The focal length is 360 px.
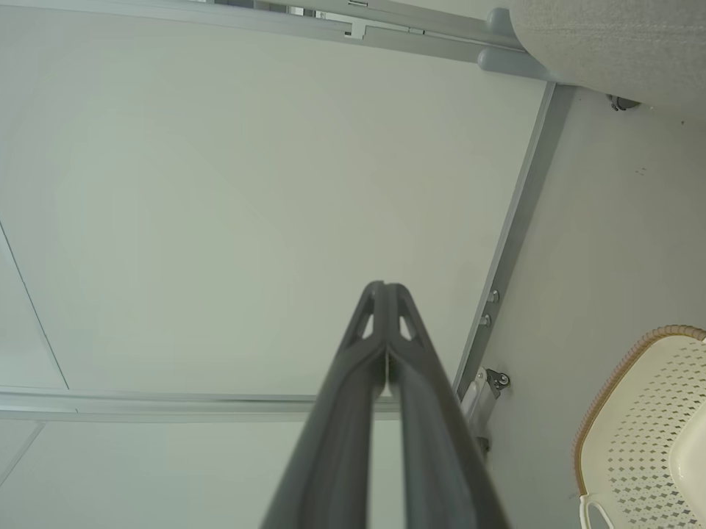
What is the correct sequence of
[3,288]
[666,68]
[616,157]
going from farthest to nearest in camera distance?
[3,288], [616,157], [666,68]

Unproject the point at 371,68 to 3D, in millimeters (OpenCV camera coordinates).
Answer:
(37, -382, 695)

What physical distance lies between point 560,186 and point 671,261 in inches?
12.19

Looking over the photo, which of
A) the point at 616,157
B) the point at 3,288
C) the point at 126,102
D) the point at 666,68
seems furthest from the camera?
the point at 3,288

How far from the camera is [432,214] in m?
0.848

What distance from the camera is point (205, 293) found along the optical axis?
92.9 cm

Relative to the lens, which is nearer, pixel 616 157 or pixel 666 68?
pixel 666 68

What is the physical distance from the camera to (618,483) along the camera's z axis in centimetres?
45.3

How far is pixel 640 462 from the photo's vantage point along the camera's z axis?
0.458 m

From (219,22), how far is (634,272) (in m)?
0.849

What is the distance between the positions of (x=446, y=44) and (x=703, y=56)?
0.585m

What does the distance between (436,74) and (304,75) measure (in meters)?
0.261

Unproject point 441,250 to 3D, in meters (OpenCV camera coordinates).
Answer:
(0.223, -0.035, 0.894)

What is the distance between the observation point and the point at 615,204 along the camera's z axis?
0.613m

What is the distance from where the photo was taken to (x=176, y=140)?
0.749 metres

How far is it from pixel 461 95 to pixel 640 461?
2.272ft

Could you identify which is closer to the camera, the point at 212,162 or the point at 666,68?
the point at 666,68

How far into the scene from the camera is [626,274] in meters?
0.584

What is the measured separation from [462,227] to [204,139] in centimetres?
60.5

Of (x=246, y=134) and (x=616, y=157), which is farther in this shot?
(x=246, y=134)

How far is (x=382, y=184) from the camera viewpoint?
808 mm

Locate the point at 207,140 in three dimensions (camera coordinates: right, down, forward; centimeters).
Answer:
(-29.8, -25.4, 75.1)

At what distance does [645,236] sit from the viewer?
1.807 ft
